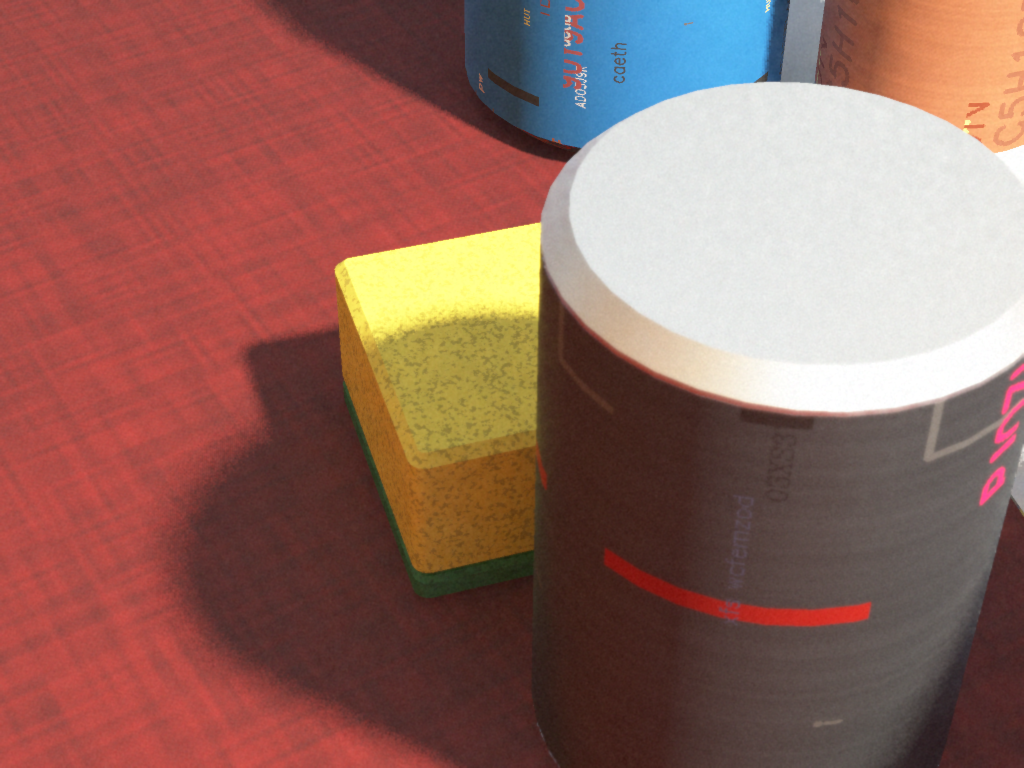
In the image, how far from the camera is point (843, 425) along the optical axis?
0.24 metres

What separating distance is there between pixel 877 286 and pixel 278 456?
0.17 meters

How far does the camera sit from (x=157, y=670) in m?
0.34

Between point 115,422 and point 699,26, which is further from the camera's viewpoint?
point 699,26

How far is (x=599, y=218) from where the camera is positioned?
0.27 metres

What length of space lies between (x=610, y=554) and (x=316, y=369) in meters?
0.14

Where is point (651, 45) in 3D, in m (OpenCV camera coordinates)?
(0.032, -0.078, 0.434)

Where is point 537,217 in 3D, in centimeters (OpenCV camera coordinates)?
(0.6, -3.9, 44.6)

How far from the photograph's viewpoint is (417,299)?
1.198 ft

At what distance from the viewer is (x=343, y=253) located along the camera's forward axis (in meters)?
0.44

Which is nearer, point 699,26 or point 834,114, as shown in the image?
point 834,114

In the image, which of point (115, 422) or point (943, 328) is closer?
point (943, 328)

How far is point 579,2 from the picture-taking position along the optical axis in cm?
42.9

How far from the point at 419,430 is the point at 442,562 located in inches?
1.11

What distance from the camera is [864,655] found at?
0.28m

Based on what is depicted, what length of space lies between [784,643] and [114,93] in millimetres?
278

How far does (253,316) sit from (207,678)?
10.2 cm

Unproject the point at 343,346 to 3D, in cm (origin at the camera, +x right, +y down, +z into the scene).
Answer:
(-3.4, -0.8, 38.3)

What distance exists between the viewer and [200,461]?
385 mm

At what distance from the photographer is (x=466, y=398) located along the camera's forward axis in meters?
0.34

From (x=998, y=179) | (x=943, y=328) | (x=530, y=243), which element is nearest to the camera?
(x=943, y=328)

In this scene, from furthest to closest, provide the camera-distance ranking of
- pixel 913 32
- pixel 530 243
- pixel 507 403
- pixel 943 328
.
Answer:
pixel 913 32, pixel 530 243, pixel 507 403, pixel 943 328

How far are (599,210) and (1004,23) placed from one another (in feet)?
0.61
